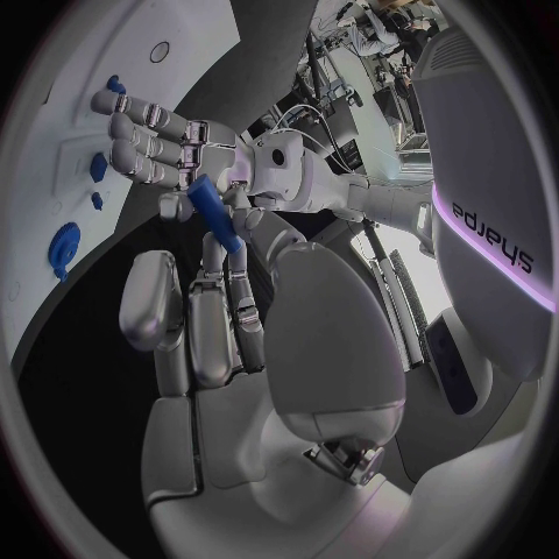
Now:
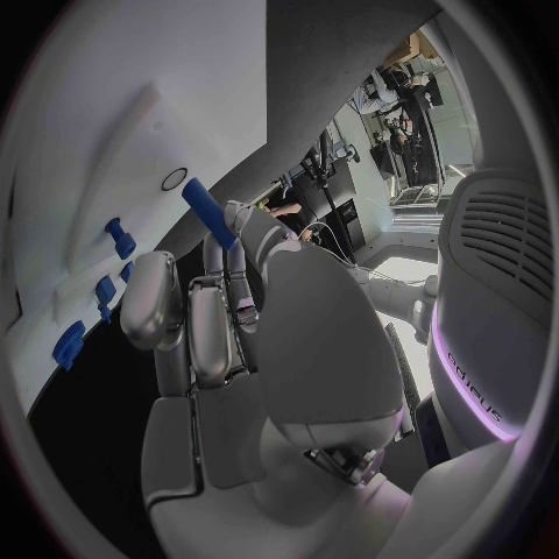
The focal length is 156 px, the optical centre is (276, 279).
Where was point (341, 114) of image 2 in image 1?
[338, 55]
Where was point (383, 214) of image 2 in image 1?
[390, 163]
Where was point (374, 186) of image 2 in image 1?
[379, 133]
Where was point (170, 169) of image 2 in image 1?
[156, 41]
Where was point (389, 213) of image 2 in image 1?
[396, 162]
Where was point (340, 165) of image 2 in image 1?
[340, 105]
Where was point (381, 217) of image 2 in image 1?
[388, 165]
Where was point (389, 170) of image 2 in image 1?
[394, 115]
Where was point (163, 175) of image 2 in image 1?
[151, 46]
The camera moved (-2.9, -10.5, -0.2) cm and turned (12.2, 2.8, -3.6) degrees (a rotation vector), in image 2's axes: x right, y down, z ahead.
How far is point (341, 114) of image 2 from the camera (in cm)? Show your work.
Match in image 1: (338, 55)
Lens distortion: too large to triangulate
Estimated depth ≈ 211.1 cm
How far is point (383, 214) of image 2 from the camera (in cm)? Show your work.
Match in image 1: (390, 163)
Lens distortion: too large to triangulate
Estimated depth ≈ 278.9 cm
